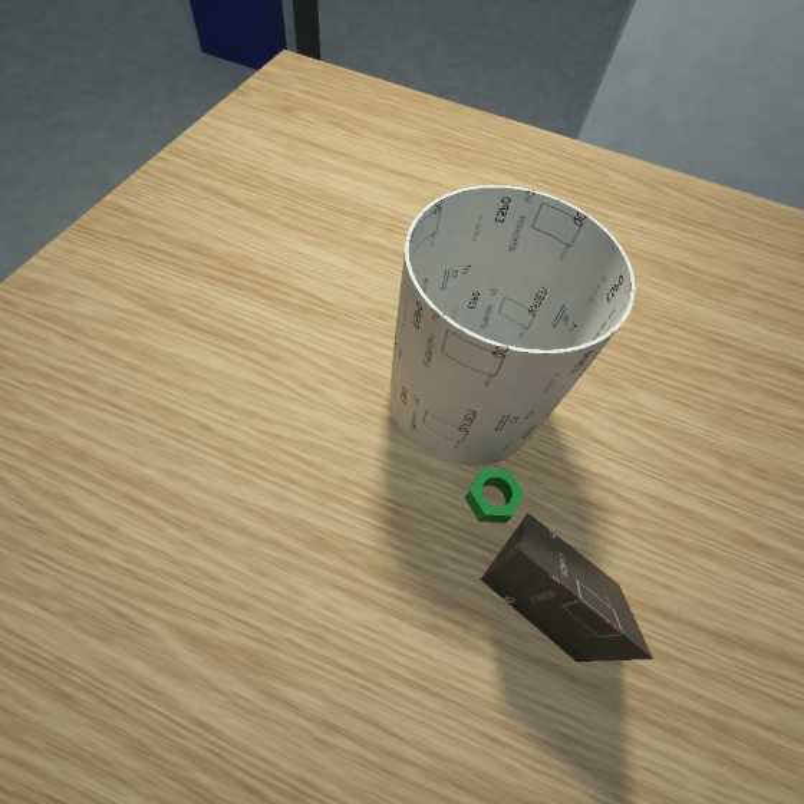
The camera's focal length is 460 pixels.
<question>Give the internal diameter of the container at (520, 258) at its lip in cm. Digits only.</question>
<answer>12</answer>
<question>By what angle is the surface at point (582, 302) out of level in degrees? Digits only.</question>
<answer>90</answer>
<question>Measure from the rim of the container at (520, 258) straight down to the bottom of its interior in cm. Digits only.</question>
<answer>14</answer>
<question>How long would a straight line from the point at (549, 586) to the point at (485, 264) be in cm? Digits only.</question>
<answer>21</answer>
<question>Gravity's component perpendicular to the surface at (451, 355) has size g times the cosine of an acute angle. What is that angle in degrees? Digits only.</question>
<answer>90</answer>
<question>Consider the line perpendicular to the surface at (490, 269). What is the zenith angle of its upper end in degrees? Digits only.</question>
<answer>89</answer>
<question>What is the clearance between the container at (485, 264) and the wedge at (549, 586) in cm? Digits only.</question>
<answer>4</answer>
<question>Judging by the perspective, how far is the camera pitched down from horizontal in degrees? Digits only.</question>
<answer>59</answer>
